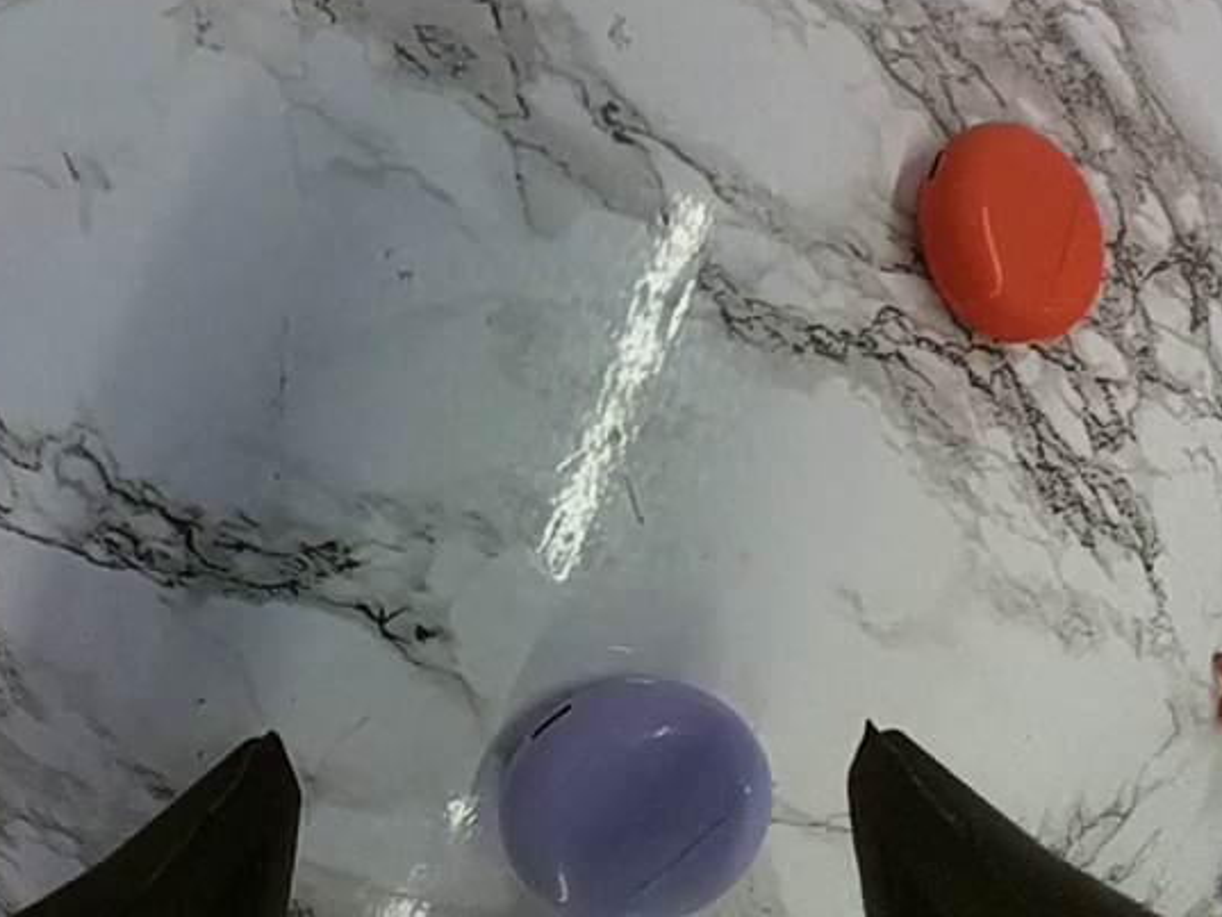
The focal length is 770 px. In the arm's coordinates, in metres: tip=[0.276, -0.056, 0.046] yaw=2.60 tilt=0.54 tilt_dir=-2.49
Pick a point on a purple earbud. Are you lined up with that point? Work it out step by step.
Purple earbud: pixel (636, 781)
Spot straight below the gripper: (528, 694)
Error right in the image ≈ 0.016 m
Error up in the image ≈ -0.014 m
Image right, in the arm's axes = (cos(yaw), sin(yaw)) = (cos(2.60), sin(2.60)) = (-0.857, 0.516)
Image up, in the arm's axes = (-sin(yaw), cos(yaw)) = (-0.516, -0.857)
Move = error right · image right + error up · image up = 0.016 · (-0.857, 0.516) + (-0.014) · (-0.516, -0.857) = (-0.006, 0.020) m
Target = tip + move = (0.276, -0.056) + (-0.006, 0.020) = (0.270, -0.036) m
Length of the move = √((-0.006)² + 0.020²) = 0.021 m
Lined up (within 0.02 m)? 0.021 ≥ 0.02, so no
